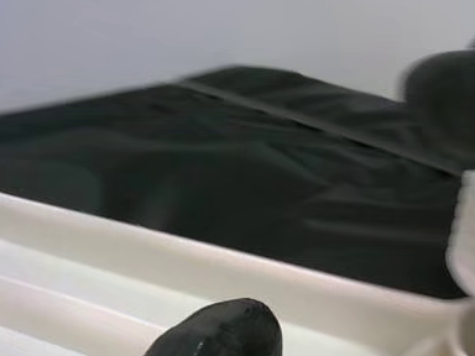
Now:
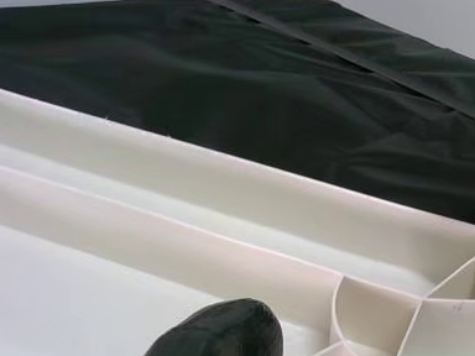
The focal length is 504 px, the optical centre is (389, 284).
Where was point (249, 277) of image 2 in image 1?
hidden
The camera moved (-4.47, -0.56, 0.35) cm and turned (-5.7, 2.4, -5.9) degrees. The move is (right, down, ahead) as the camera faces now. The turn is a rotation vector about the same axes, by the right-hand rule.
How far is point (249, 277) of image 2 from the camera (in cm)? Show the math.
In image 1: hidden, so can't triangulate
Estimated depth: about 18.2 cm
